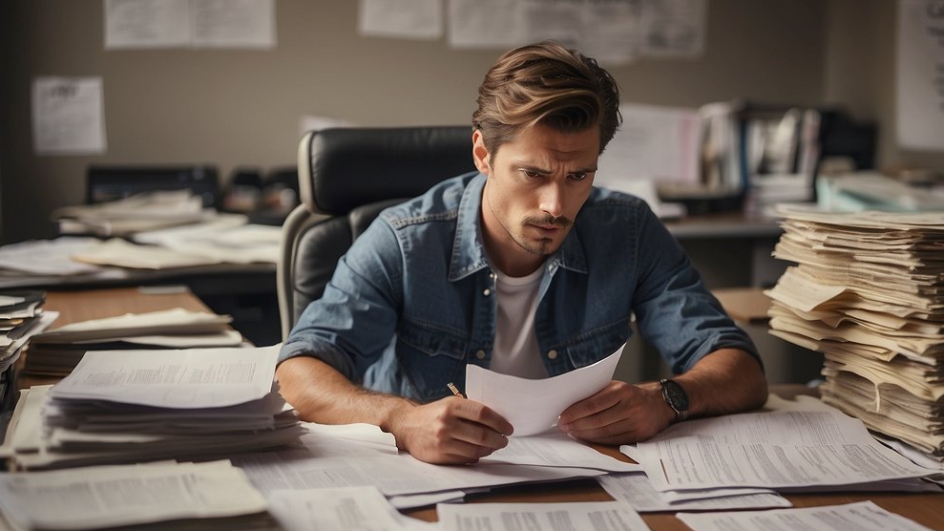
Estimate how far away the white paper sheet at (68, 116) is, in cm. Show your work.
Edge pixels: (68, 77), (68, 156)
Real span ≈ 22.2 cm
Span in pixels = 156 - 77 = 79 px
Focal length ≈ 1110 px
Distance from the camera = focal length · real span / span in pixels = 1110 · 22.2 / 79 = 311.9 cm
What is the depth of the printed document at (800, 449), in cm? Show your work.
Edge pixels: (654, 486), (936, 470)
Real span ≈ 33.1 cm
Span in pixels = √((936 - 654)² + (486 - 470)²) = 282 px
Distance from the camera = focal length · real span / span in pixels = 1110 · 33.1 / 282 = 130.3 cm
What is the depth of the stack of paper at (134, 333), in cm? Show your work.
Edge pixels: (25, 356), (230, 321)
Real span ≈ 33.1 cm
Span in pixels = √((230 - 25)² + (356 - 321)²) = 208 px
Distance from the camera = focal length · real span / span in pixels = 1110 · 33.1 / 208 = 176.6 cm
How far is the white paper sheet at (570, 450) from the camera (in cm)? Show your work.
Edge pixels: (481, 458), (641, 469)
Real span ≈ 18.4 cm
Span in pixels = √((641 - 481)² + (469 - 458)²) = 160 px
Distance from the camera = focal length · real span / span in pixels = 1110 · 18.4 / 160 = 127.7 cm
